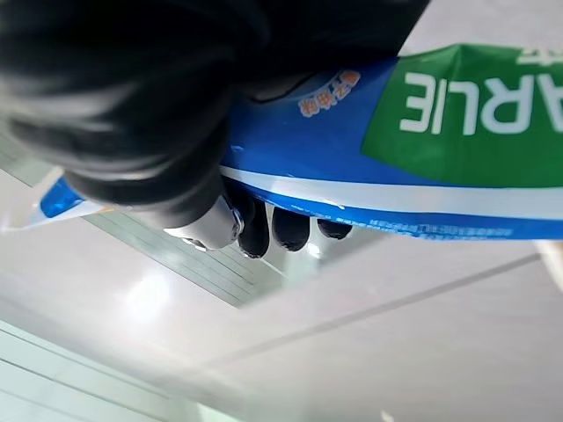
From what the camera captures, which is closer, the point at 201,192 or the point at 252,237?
the point at 201,192

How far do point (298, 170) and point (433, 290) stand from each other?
2.265ft

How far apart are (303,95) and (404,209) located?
0.141ft

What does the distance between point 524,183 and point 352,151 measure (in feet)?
0.128

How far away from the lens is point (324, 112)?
7.9cm

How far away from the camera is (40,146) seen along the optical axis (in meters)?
0.054

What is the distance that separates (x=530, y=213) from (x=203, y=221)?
8.7cm

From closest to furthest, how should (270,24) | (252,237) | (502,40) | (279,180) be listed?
(270,24) → (279,180) → (252,237) → (502,40)

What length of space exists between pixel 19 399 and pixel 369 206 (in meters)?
1.925

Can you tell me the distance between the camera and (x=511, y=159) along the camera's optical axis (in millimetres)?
64

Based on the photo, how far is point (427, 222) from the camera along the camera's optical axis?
73 mm

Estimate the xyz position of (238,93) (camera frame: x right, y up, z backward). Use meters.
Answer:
(-0.009, 0.041, -0.087)

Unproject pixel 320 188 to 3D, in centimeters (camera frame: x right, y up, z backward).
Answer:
(1.5, 1.0, -8.1)

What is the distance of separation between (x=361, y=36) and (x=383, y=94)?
0.049ft

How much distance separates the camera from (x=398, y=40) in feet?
0.230

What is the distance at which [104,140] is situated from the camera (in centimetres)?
5.4

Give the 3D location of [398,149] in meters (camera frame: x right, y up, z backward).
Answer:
(0.034, 0.019, -0.072)

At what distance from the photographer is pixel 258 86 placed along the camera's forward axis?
0.279 ft

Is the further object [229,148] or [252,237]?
[252,237]

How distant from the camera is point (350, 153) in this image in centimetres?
7.6

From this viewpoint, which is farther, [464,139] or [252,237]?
[252,237]

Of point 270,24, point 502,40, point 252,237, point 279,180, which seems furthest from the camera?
point 502,40

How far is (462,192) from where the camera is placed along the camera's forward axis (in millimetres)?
68
